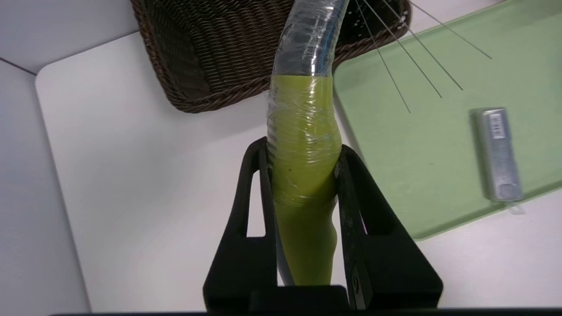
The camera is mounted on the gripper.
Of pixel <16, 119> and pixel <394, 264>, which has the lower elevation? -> pixel <16, 119>
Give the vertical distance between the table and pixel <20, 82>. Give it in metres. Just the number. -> 0.029
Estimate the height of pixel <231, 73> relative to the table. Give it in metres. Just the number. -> 0.016
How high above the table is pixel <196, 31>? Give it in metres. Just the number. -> 0.016
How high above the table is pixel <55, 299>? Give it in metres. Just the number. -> 0.046
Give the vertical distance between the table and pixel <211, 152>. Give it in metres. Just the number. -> 0.000
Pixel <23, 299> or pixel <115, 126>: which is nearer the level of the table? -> pixel <115, 126>
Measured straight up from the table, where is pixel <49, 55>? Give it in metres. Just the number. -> 0.019
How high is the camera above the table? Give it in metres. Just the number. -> 0.402
